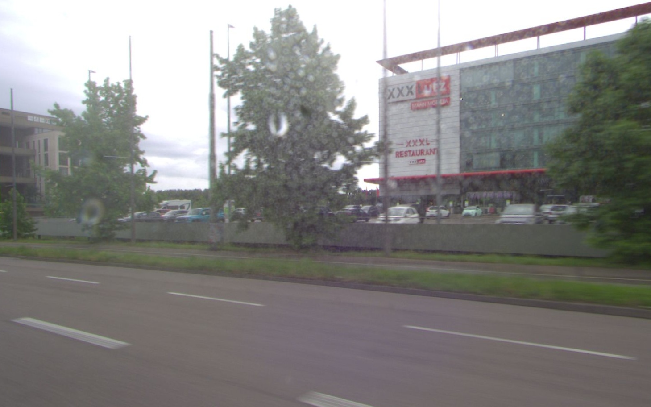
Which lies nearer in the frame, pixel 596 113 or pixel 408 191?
pixel 596 113

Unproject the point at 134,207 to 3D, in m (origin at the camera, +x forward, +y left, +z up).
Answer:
(25.70, 10.76, -0.23)

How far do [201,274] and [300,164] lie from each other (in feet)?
22.9

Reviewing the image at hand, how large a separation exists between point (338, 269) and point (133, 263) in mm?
8754

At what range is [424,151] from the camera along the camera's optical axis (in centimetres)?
7743

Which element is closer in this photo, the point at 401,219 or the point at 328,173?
the point at 328,173

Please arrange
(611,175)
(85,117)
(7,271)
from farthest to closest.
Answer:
(85,117) → (7,271) → (611,175)

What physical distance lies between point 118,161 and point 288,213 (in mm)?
13371

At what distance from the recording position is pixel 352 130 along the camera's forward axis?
19.9 m

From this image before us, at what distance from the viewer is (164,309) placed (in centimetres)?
808

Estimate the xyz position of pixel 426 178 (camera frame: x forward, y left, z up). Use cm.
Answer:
(7112, -1670, 393)

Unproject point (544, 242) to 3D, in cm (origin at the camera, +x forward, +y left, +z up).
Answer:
(1828, -944, -161)

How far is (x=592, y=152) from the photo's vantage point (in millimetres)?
12343

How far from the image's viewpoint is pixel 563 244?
17.8 metres

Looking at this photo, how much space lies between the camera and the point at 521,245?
18.8m

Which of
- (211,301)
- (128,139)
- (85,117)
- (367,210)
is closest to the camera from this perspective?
(211,301)

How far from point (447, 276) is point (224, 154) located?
35.7 feet

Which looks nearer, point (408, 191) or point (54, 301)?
point (54, 301)

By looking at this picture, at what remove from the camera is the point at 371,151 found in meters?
18.7

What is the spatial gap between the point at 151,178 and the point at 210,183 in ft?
36.9

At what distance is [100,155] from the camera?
27.8 meters

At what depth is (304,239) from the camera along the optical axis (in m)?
18.7

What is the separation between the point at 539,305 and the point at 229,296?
6253mm
